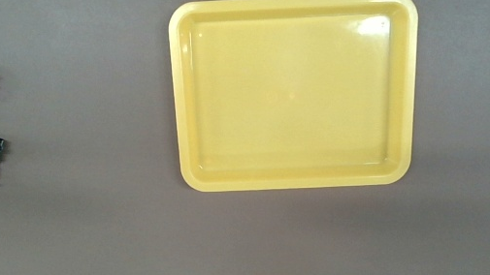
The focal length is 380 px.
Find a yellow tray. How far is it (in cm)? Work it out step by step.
Position in the image: (294, 85)
Edge pixels: (175, 97), (413, 86)
Apparent size = √((413 − 175)² + (97 − 86)²) = 238 px
True size ≈ 33.1 cm
Depth = focal length × true size ÷ apparent size = 380 × 33.1 ÷ 238 = 52.8 cm
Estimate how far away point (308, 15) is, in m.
0.52
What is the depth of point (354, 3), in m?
0.50
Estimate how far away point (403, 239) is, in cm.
59.1
